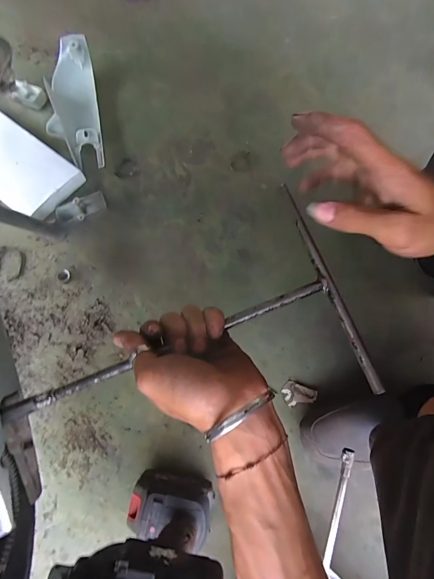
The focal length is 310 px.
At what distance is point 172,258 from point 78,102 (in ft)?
1.45

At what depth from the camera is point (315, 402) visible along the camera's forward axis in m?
0.52

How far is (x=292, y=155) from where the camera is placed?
10.21 inches

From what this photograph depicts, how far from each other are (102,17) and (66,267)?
709 mm

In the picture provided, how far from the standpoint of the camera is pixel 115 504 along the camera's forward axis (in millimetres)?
473

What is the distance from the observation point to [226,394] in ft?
0.68

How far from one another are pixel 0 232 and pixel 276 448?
644 millimetres

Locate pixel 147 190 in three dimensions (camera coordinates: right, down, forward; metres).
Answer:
(-0.142, -0.204, 0.628)

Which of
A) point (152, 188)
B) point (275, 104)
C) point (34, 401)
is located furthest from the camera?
point (275, 104)

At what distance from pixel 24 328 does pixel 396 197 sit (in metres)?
0.59

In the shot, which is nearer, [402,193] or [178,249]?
[402,193]

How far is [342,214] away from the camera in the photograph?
24.0cm

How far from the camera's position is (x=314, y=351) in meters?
0.54

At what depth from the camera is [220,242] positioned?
1.989 ft

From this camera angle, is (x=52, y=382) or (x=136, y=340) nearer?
(x=136, y=340)

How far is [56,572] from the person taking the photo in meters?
0.26

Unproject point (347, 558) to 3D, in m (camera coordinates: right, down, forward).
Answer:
(0.197, 0.407, 0.464)

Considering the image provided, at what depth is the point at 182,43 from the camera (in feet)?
2.57

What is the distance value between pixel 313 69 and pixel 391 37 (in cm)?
20.9

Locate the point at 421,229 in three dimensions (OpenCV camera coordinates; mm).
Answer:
(146, -43, 218)

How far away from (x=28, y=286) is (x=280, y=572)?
1.908ft

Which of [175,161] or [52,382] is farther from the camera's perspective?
[175,161]

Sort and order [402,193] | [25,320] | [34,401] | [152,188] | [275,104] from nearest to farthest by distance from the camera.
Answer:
[402,193] → [34,401] → [25,320] → [152,188] → [275,104]
